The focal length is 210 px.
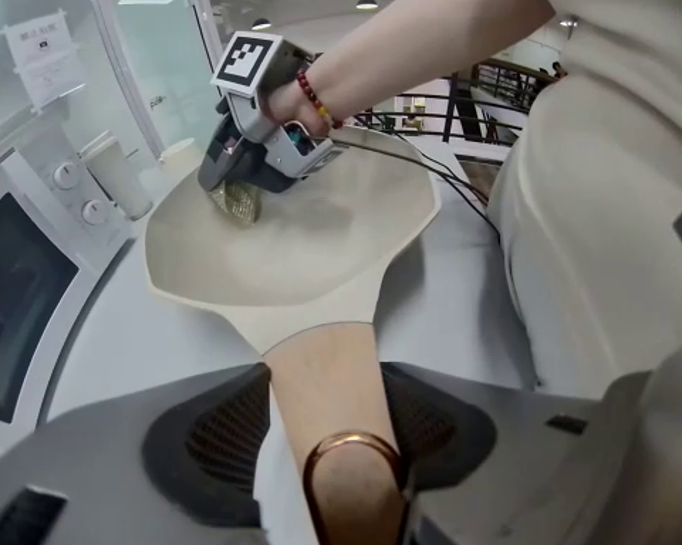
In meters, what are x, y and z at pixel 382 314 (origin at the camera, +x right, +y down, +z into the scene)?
(0.041, 0.041, 0.207)

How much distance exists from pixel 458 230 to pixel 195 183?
13.99 inches

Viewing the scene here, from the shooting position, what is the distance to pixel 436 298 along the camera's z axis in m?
0.21

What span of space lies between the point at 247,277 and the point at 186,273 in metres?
0.07

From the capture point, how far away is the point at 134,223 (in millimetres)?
343

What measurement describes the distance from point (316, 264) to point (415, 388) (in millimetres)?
187

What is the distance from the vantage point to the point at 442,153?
411 millimetres

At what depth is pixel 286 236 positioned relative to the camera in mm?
269

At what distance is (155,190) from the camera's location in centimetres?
42.2

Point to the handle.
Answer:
(324, 395)

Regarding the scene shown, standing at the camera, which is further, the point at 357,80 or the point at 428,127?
the point at 428,127

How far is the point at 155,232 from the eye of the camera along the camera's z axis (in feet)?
0.61

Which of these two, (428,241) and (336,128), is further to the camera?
(428,241)

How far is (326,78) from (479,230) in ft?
0.83

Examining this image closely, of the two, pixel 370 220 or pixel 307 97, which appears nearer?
pixel 307 97

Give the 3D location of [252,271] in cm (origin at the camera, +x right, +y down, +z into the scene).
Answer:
(-10.6, 0.0, 24.1)

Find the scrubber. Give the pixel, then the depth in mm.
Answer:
(235,205), 264 mm

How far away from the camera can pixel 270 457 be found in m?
0.14

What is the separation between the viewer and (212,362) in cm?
18.2

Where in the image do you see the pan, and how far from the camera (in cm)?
(291, 244), 26.1 cm
